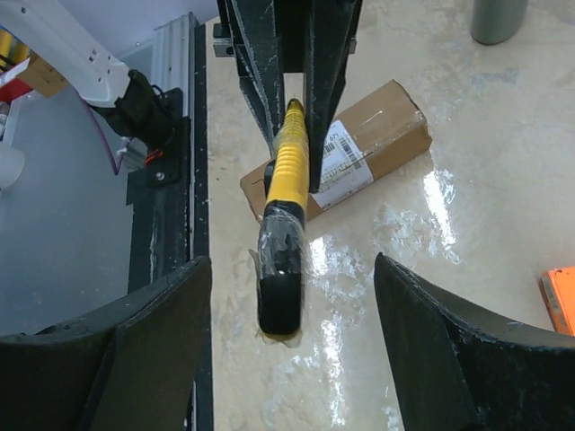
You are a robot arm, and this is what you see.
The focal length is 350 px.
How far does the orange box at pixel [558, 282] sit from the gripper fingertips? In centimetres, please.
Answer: Around 30.7 cm.
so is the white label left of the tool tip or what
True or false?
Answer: False.
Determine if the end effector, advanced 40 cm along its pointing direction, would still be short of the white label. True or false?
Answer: False.
